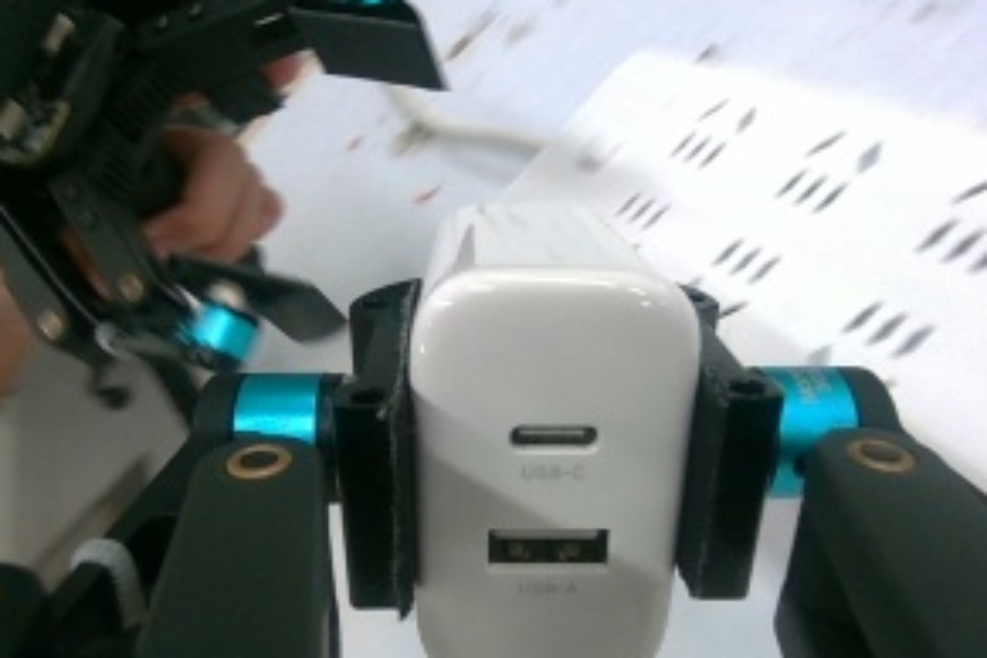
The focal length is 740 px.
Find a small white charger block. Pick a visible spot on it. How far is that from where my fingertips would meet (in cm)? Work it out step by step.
Where the fingertips would meet: pixel (525, 425), depth ≈ 11.2 cm
Small white charger block: pixel (554, 330), depth ≈ 8.4 cm
Ahead = object depth − fingertip depth = 8.4 − 11.2 = -2.8 cm
Right of the fingertips ≈ 0.1 cm
Down from the fingertips ≈ -1.2 cm
Straight-line distance = √(ahead² + right² + down²) = √((-2.8)² + 0.1² + (-1.2)²) = 3.0 cm
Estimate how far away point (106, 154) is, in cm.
20.3
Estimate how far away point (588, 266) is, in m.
0.084
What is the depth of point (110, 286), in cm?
18.5
